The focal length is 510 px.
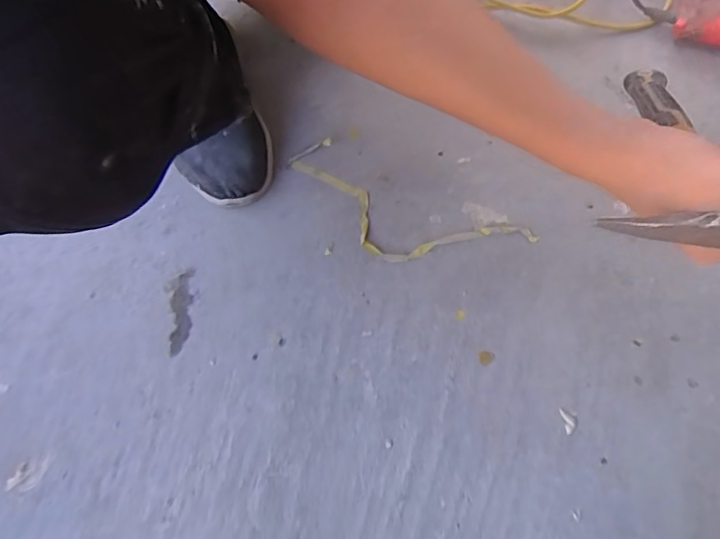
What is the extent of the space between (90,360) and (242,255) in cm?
17.6

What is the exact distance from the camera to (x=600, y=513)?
460mm

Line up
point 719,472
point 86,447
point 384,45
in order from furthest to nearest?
1. point 86,447
2. point 719,472
3. point 384,45

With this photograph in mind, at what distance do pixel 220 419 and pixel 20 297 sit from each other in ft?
0.837

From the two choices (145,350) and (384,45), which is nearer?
(384,45)

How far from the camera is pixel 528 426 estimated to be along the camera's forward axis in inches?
19.24

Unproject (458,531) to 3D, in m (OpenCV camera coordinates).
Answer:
(0.087, 0.223, 0.470)

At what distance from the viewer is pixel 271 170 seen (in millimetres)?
587

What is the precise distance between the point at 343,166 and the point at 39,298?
34.8 centimetres

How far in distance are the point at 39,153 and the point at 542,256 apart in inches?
17.75

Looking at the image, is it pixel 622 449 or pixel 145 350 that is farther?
pixel 145 350

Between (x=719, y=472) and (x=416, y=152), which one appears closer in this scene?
(x=719, y=472)

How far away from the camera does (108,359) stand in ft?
1.784

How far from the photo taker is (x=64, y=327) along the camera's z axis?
0.557 meters

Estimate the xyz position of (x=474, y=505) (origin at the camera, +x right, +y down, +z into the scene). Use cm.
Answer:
(10.3, 20.4, 47.4)

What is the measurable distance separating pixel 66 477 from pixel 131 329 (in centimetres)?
13.6

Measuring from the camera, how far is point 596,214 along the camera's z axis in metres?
0.530

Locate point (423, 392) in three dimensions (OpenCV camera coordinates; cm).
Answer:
(6.3, 11.5, 50.7)

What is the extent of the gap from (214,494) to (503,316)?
31.2 centimetres

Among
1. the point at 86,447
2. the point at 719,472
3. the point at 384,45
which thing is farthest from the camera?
the point at 86,447

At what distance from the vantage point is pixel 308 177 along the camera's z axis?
0.582 meters

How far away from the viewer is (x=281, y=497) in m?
0.492

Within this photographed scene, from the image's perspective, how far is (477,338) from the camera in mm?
514
